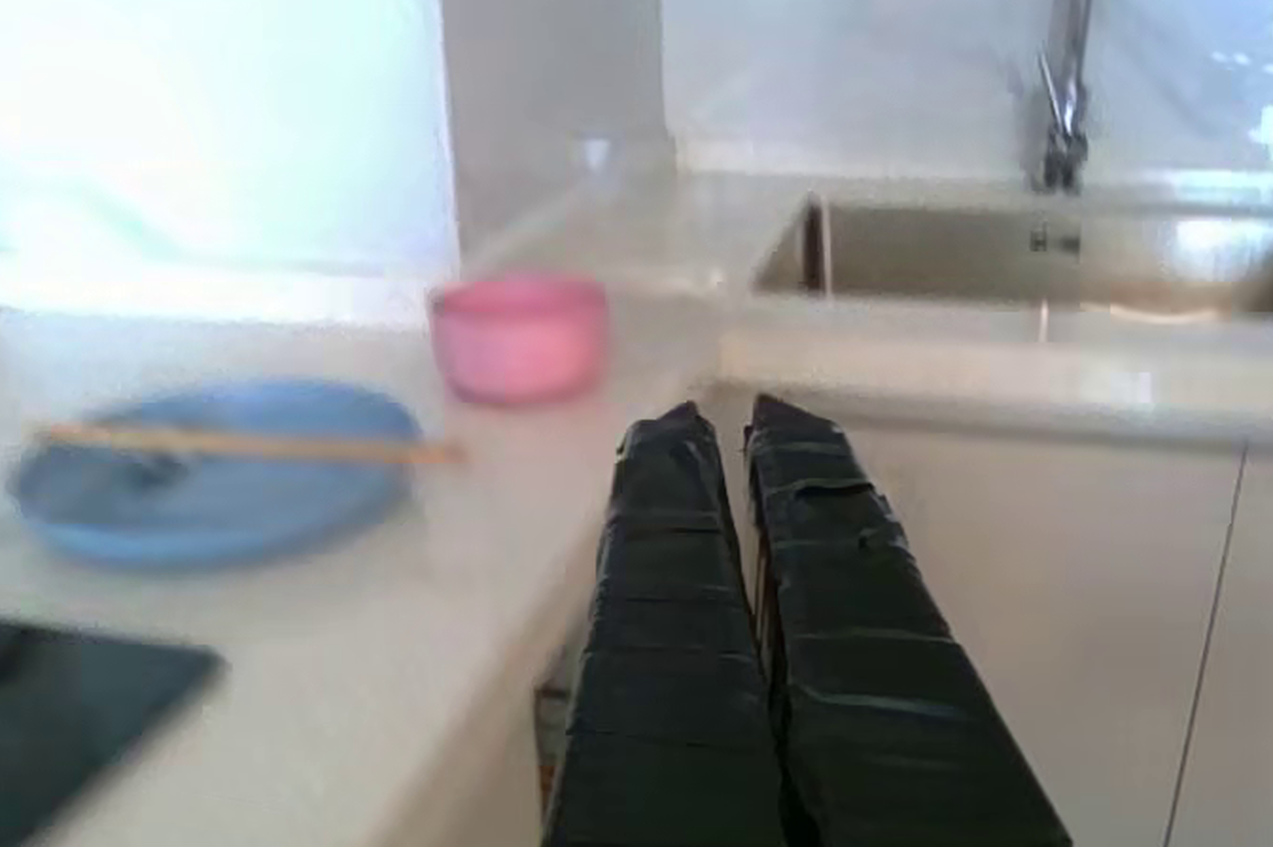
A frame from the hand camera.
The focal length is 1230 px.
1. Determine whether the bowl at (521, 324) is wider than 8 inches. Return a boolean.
False
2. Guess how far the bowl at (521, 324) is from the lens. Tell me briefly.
Somewhere near 31.9 inches.
